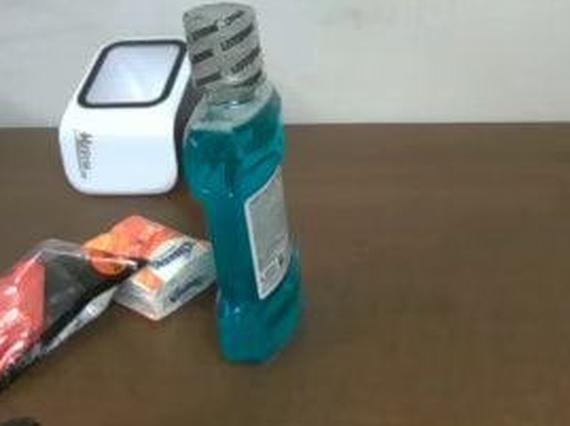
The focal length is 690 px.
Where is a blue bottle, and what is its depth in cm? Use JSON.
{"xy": [232, 143], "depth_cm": 29.7}
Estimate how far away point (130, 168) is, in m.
0.518
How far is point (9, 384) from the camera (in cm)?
35.4
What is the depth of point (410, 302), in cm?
39.9
